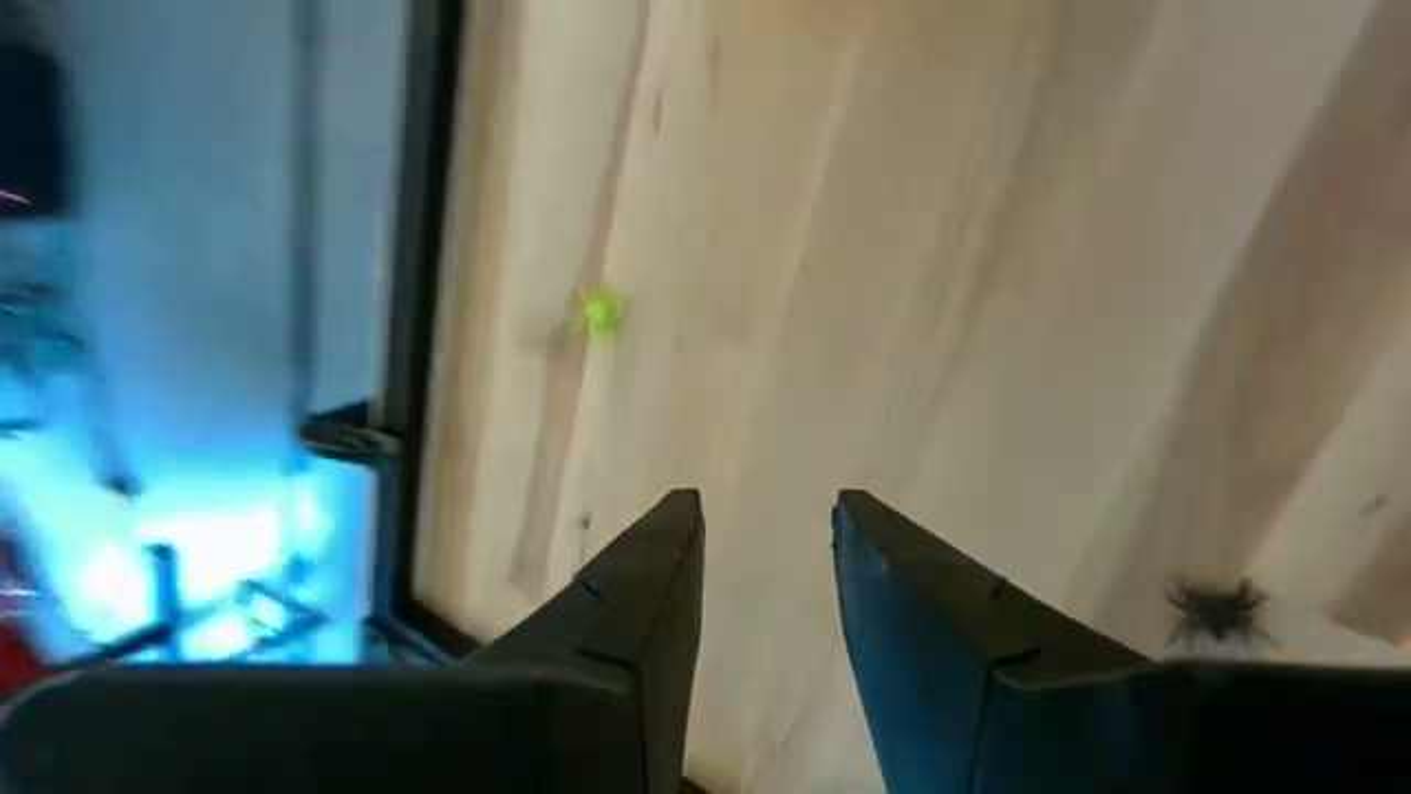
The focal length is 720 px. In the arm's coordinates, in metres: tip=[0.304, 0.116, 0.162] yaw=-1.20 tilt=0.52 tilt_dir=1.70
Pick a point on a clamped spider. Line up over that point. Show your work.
Clamped spider: at (1218, 609)
Spot straight below the gripper: (971, 360)
Offset right in the picture ≈ 0.084 m
Offset up in the picture ≈ -0.079 m
Picture right, in the arm's axes = (cos(yaw), sin(yaw)) = (cos(-1.20), sin(-1.20)) = (0.362, -0.932)
Picture up, in the arm's axes = (-sin(yaw), cos(yaw)) = (0.932, 0.362)
Move = offset right × picture right + offset up × picture up = 0.084 × (0.362, -0.932) + (-0.079) × (0.932, 0.362) = (-0.043, -0.107) m
Goal = tip + move = (0.304, 0.116) + (-0.043, -0.107) = (0.261, 0.009) m
Length of the move = √((-0.043)² + (-0.107)²) = 0.115 m
Already lined up (within 0.02 m)? 0.115 ≥ 0.02, so no
